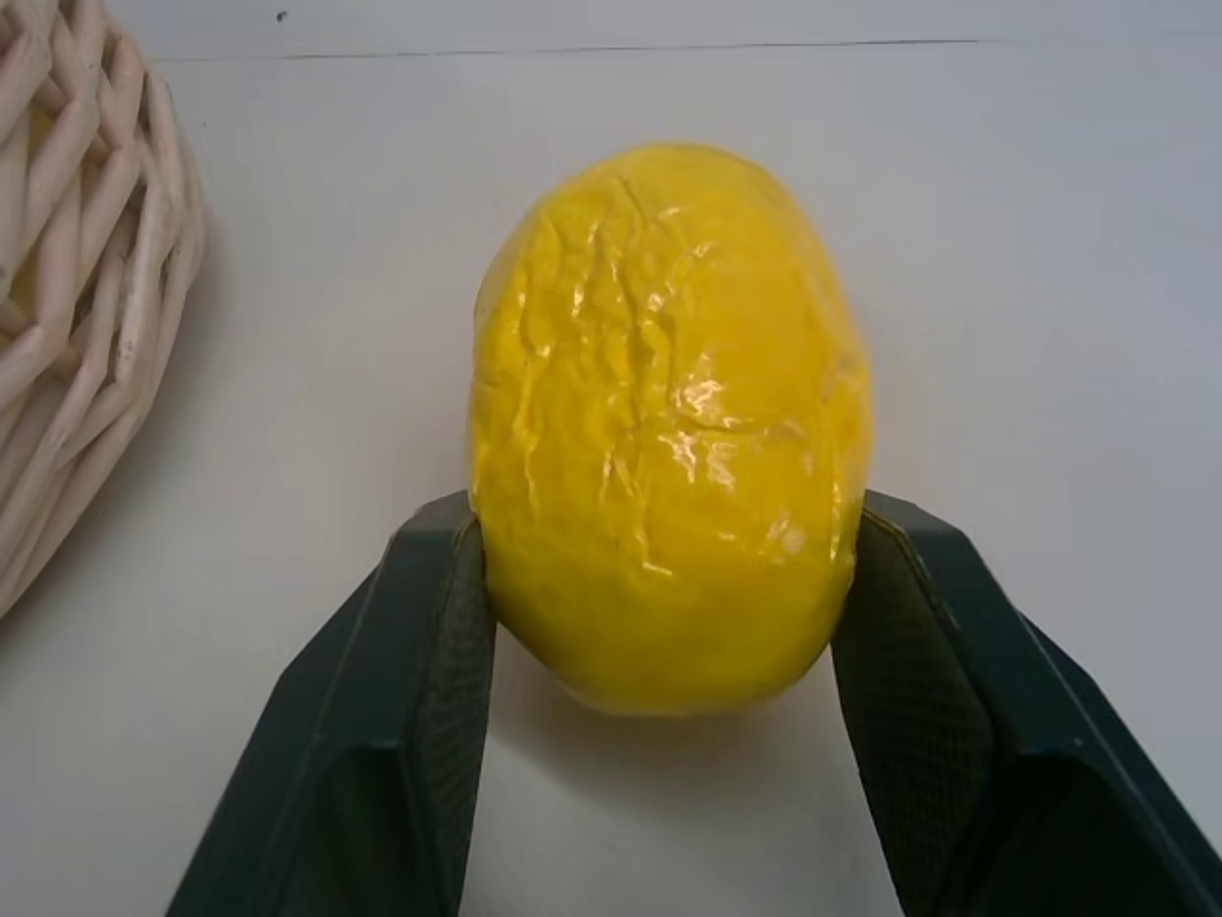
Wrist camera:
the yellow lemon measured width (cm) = 4.4
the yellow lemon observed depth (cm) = 7.6
